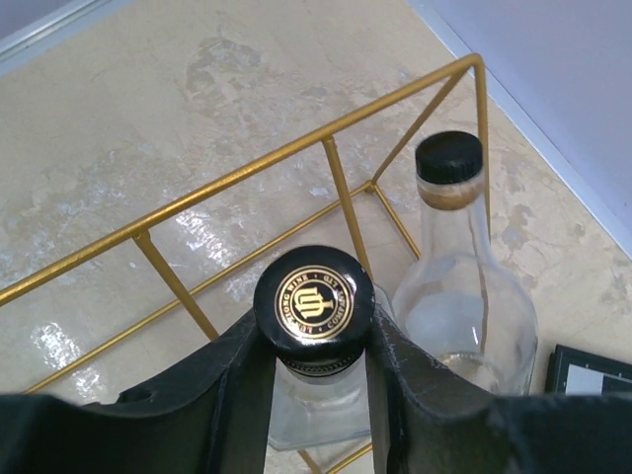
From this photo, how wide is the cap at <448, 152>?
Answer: ~2.7 centimetres
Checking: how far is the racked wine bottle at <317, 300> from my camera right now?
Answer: ~10.9 centimetres
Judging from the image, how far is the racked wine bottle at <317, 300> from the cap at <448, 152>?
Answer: ~9.8 centimetres
